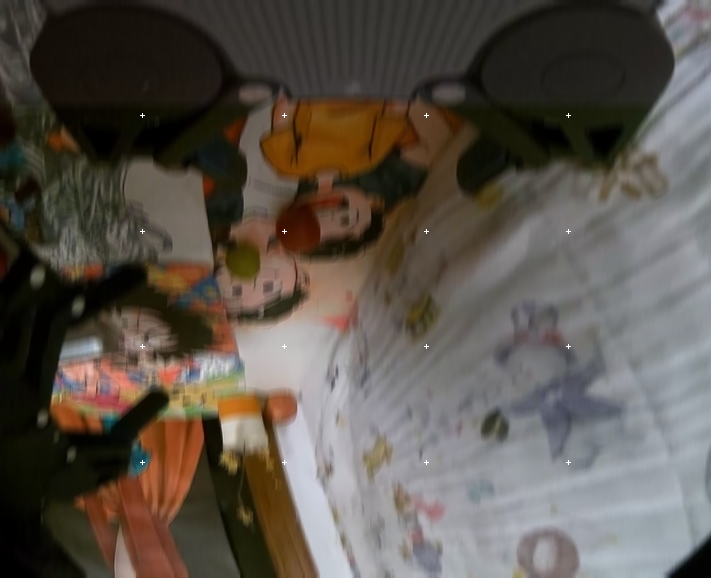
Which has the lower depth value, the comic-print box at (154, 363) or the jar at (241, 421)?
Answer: the comic-print box
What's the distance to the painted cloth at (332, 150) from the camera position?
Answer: 17.5 cm
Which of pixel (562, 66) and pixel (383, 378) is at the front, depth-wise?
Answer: pixel (562, 66)
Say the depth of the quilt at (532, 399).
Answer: 11.1 cm
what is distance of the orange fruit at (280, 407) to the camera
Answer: 56.1 cm
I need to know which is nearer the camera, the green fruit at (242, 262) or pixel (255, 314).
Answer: the green fruit at (242, 262)
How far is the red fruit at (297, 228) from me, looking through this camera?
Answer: 20.1 cm
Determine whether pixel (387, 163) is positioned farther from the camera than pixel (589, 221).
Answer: yes
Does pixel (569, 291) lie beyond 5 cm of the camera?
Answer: yes
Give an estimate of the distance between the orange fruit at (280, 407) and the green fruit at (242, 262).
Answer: 43.3 cm
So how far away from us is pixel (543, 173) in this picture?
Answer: 10.5 cm
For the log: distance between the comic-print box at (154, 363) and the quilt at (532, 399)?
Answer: 40.8 cm
